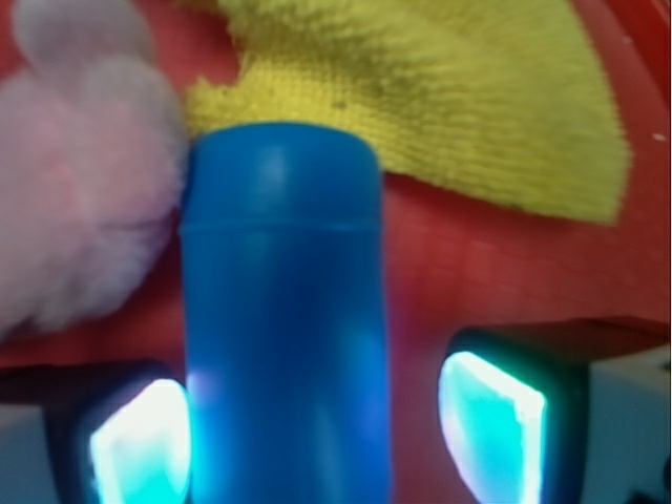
the surface at [423, 445] depth beyond the yellow cloth near [441, 95] (millimeters) = 22
camera proximity the surface at [436, 390] vs the surface at [216, 327] = surface at [216, 327]
nearer item, the surface at [609, 271] vs the bottle near [285, 316] = bottle near [285, 316]
viewer distance to the pink plush near [74, 210] (millimeters) = 42
the yellow cloth near [441, 95] to the bottle near [285, 316] straight line (millimeters) = 42
